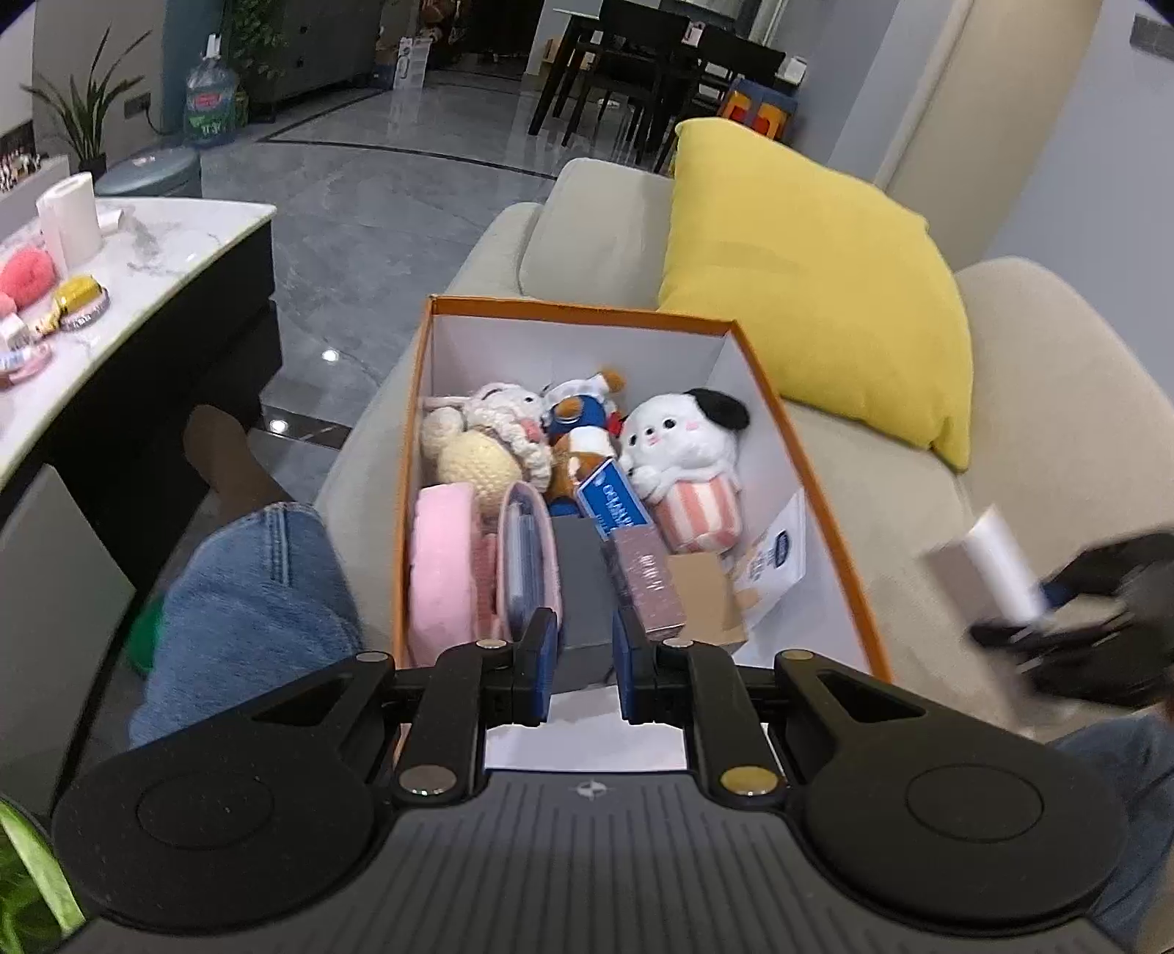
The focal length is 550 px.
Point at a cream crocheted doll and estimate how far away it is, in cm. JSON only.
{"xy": [486, 442], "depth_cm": 29.7}
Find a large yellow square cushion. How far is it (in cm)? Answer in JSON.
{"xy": [841, 289], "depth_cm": 50.7}
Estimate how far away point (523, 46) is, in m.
3.174
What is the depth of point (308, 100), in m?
2.156
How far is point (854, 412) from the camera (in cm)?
53.5
